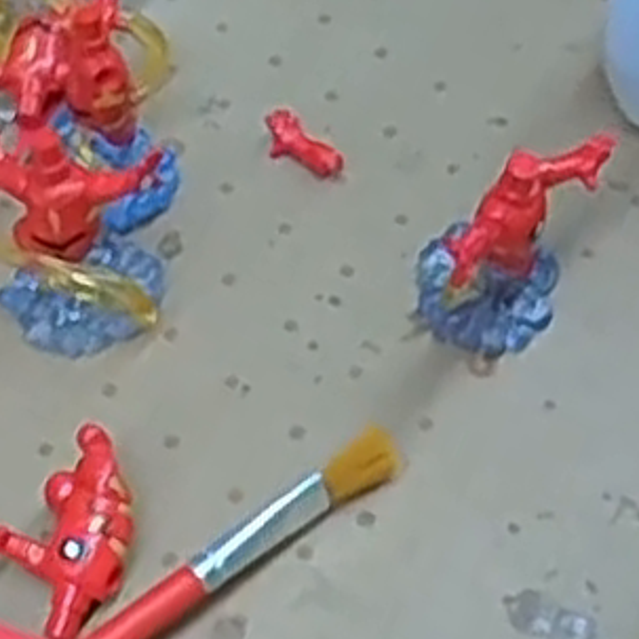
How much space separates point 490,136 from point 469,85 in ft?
0.058

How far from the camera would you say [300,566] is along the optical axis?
0.305 meters

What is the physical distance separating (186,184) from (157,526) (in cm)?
9.3

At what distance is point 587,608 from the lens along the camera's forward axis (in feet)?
0.981

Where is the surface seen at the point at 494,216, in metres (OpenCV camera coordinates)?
(0.036, -0.022, 0.303)

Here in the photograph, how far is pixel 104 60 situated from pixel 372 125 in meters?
0.077

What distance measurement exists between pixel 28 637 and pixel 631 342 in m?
0.147

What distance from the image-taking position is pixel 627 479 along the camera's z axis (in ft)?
1.028

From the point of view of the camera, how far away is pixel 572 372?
328 mm

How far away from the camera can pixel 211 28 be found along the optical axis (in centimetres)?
39.3

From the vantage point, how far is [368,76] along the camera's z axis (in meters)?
0.381

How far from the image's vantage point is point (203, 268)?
0.349m

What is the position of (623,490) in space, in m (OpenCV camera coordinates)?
(0.063, 0.035, 0.312)

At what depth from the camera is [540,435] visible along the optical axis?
320 millimetres

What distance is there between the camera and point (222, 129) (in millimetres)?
373

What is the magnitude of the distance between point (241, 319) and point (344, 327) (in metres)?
0.024

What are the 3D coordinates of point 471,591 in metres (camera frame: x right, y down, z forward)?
(0.030, 0.055, 0.301)
